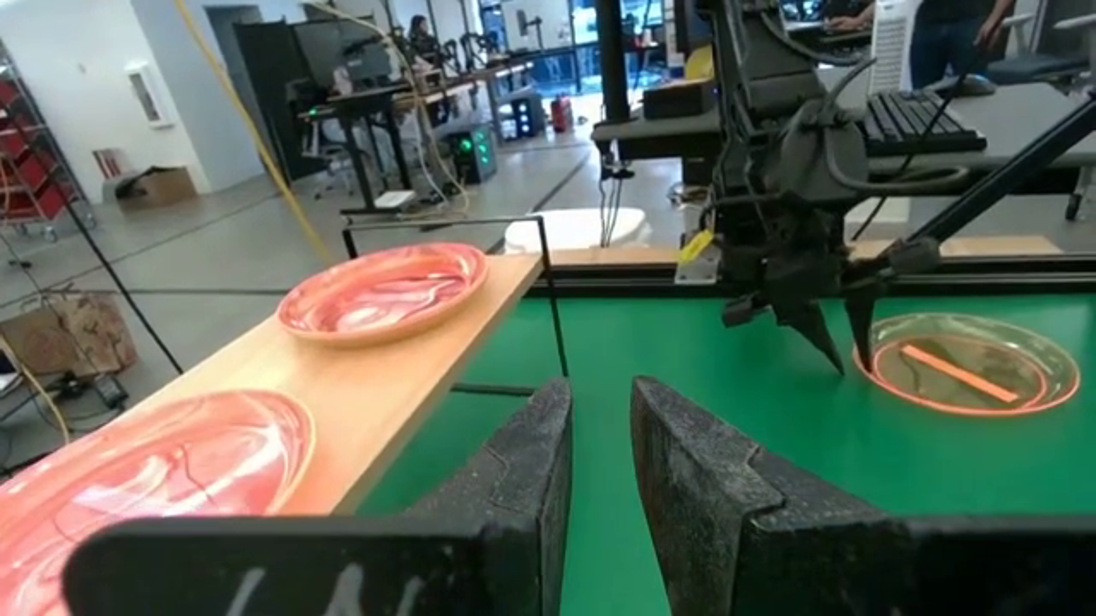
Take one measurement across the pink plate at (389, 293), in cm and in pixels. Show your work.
Actual size ~ 14.9 cm
Edges: (284, 323), (487, 268)
Apparent size = sqrt((487 - 284)**2 + (323 - 268)**2) = 210 px
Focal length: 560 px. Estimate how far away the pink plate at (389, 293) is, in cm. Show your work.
Distance = focal length * actual size / apparent size = 560 * 14.9 / 210 = 39.7 cm
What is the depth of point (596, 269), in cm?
78.6
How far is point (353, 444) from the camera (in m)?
0.278
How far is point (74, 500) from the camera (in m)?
0.270
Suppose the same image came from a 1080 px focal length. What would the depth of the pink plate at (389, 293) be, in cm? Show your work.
Distance = focal length * actual size / apparent size = 1080 * 14.9 / 210 = 76.6 cm
